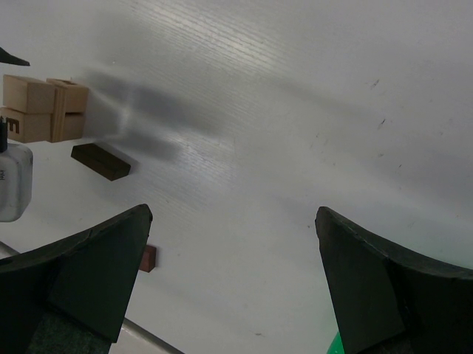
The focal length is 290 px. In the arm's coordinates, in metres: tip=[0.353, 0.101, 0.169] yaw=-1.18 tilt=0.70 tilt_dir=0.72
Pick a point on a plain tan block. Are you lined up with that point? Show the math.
Plain tan block: pixel (26, 95)
Where the gripper would land if lowered straight down: (279, 161)
Offset right in the image ≈ -0.226 m
Offset up in the image ≈ 0.066 m
Image right, in the arm's axes = (cos(yaw), sin(yaw)) = (cos(-1.18), sin(-1.18)) = (0.381, -0.925)
Image up, in the arm's axes = (-sin(yaw), cos(yaw)) = (0.925, 0.381)
Move = offset right × image right + offset up × image up = -0.226 × (0.381, -0.925) + 0.066 × (0.925, 0.381) = (-0.025, 0.234) m
Target = tip + move = (0.353, 0.101) + (-0.025, 0.234) = (0.328, 0.335) m
Distance to move = √((-0.025)² + 0.234²) = 0.235 m
Lined up (within 0.02 m)? 0.235 ≥ 0.02, so no
